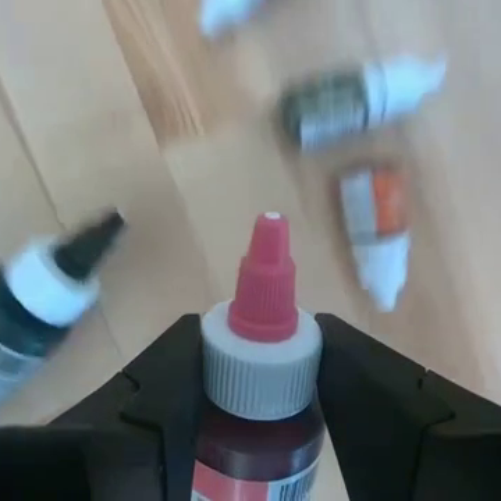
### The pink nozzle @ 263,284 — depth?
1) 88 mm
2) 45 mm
1

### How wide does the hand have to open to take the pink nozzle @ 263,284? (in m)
0.011 m.

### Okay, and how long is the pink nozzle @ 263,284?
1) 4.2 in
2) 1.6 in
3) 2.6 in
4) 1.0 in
4

